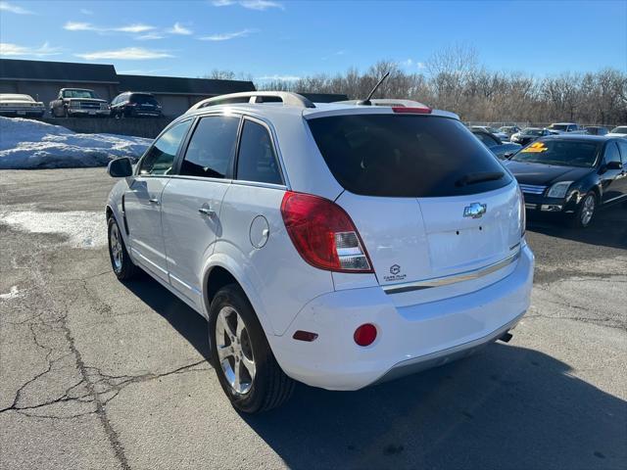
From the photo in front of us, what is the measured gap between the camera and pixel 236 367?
10.0ft

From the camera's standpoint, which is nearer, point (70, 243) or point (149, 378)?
point (149, 378)

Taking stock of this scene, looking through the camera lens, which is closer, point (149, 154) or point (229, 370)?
point (229, 370)

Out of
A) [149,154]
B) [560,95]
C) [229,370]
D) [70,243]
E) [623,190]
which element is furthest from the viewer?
[560,95]

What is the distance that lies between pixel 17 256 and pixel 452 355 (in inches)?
240

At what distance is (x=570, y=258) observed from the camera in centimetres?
656

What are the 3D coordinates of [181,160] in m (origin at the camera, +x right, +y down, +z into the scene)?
(-1.03, -0.59, 3.82)

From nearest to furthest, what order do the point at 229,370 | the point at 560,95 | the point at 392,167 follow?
the point at 392,167, the point at 229,370, the point at 560,95

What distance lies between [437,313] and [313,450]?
102cm

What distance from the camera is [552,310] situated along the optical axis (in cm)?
467

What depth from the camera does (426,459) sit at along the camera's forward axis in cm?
259

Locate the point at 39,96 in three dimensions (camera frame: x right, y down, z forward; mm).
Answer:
(-22670, -11477, 40250)

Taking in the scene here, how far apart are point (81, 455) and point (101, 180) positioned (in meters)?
12.6

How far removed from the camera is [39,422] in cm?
294

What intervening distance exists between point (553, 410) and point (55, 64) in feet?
154

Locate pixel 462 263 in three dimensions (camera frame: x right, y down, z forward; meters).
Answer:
(0.83, 0.16, 2.71)

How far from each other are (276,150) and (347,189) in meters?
0.56

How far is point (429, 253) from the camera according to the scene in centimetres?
257

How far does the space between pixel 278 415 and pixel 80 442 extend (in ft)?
3.72

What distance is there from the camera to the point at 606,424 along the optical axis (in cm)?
289

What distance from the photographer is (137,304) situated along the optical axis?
4793 millimetres

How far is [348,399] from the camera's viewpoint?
10.3ft

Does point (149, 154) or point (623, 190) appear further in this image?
point (623, 190)
